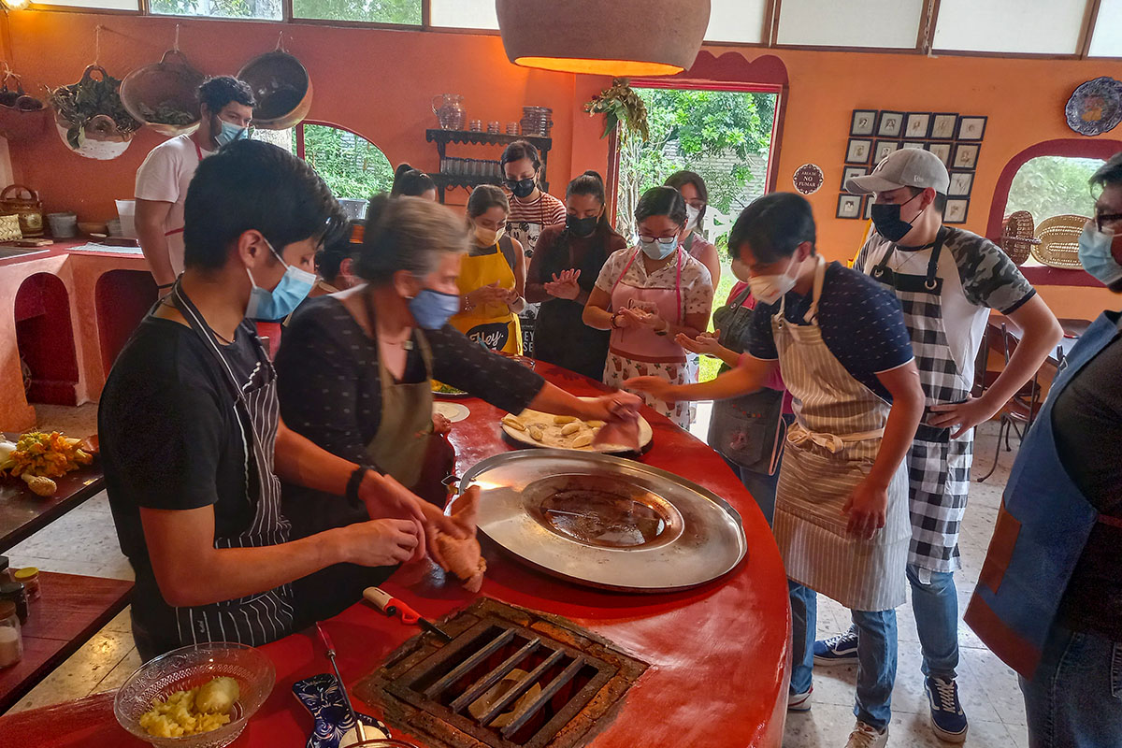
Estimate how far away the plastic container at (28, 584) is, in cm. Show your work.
Edge pixels: (28, 566), (28, 600)
Real size ≈ 11.8 cm
Size in pixels = 600 − 566 = 34 px
Focal length ≈ 670 px
Distance from the camera = focal length × real size / size in pixels = 670 × 11.8 / 34 = 232.5 cm
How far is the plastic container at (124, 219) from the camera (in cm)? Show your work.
Edge pixels: (125, 199), (127, 237)
Real size ≈ 32.4 cm
Size in pixels = √((127 − 125)² + (237 − 199)²) = 38 px
Distance from the camera = focal length × real size / size in pixels = 670 × 32.4 / 38 = 571.3 cm
